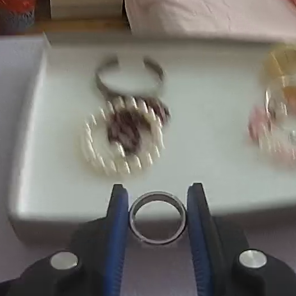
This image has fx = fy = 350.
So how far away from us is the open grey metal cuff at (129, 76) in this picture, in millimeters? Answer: 332mm
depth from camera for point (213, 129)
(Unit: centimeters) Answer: 29.3cm
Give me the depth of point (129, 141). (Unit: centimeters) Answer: 27.1cm
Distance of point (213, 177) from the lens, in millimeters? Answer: 257mm
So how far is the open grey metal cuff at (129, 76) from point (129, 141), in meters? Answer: 0.089m
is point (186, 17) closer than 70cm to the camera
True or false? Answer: false
